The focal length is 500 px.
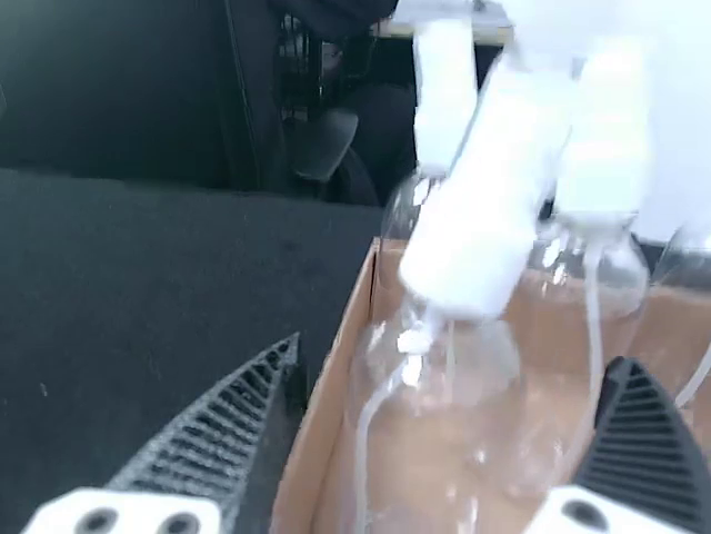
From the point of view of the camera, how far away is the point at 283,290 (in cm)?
26.4

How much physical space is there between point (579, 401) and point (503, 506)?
0.218ft

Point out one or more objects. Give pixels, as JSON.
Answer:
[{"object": "tilted bottle", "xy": [446, 379]}]

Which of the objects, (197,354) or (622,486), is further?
(197,354)

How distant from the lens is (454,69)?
0.518 ft

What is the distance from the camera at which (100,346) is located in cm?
22.8

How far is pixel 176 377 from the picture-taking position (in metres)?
0.216

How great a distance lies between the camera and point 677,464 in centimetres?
8.2

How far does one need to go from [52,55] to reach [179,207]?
371mm

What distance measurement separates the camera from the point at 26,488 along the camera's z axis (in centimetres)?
17.5

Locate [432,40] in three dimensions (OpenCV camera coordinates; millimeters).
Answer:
(26, -69, 159)

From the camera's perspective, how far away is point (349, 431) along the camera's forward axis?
200mm

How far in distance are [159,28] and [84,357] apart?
436 millimetres

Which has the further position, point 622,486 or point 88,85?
point 88,85

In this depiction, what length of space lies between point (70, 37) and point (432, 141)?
537 mm

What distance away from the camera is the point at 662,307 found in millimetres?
198

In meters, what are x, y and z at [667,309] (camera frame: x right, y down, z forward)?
(0.123, 0.018, 0.196)

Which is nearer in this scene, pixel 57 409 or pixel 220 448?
pixel 220 448
